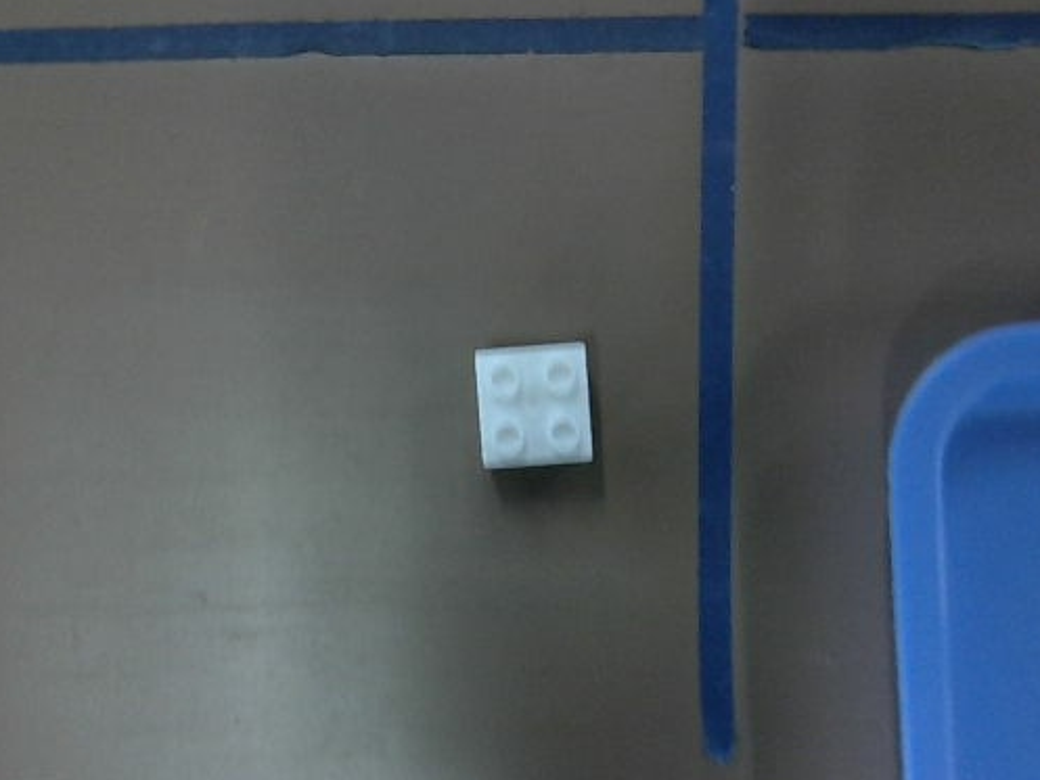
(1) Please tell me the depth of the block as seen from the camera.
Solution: It's 278 mm away.
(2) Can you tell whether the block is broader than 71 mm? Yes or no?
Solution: no
